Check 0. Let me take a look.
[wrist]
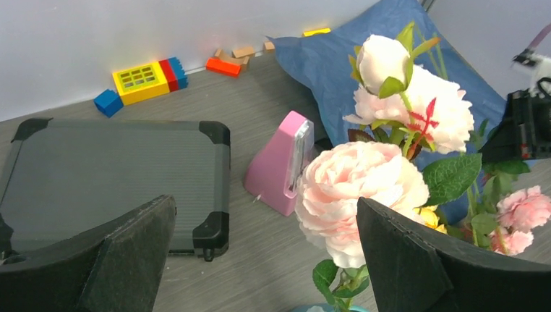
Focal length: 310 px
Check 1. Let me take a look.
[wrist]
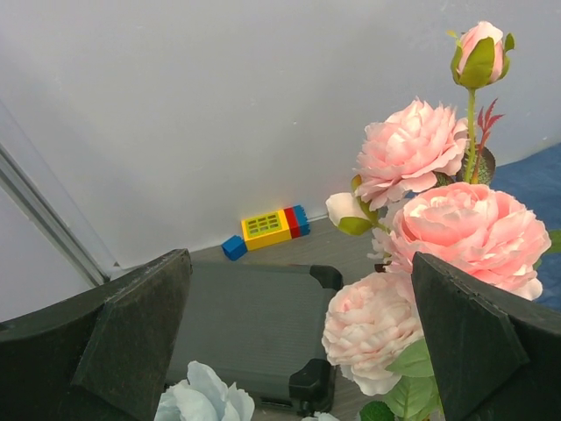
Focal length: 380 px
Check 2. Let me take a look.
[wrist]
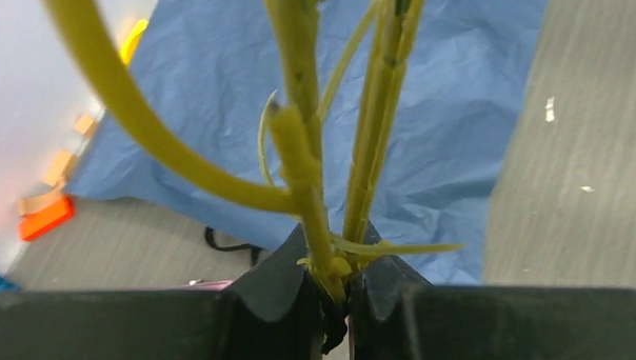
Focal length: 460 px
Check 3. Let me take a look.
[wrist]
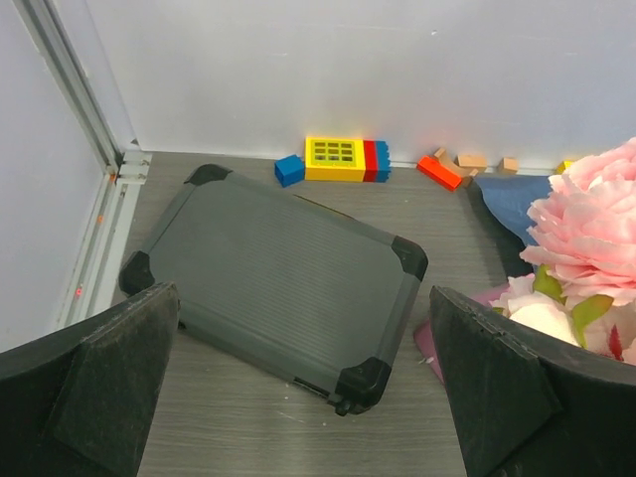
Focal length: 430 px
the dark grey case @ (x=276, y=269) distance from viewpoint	51.2 cm
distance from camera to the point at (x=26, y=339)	52.4 cm
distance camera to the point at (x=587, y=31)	56.0 cm
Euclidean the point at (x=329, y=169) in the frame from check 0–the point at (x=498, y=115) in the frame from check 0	72.7 cm
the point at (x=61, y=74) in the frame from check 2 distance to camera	61.6 cm
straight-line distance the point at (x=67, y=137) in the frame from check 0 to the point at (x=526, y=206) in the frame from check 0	70.0 cm
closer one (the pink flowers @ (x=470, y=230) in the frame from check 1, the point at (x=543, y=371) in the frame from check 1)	The point at (x=543, y=371) in the frame from check 1
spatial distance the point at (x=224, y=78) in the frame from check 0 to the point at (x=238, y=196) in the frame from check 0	28.9 cm
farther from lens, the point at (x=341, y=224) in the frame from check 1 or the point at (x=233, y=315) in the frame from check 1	The point at (x=233, y=315) in the frame from check 1
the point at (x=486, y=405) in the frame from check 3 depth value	10.3 cm
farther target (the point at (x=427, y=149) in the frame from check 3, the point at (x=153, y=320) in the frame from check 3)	The point at (x=427, y=149) in the frame from check 3
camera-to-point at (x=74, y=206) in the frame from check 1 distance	74.3 cm
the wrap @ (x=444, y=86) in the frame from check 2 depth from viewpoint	50.0 cm
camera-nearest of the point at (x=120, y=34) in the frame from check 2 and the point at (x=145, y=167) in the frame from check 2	The point at (x=145, y=167) in the frame from check 2
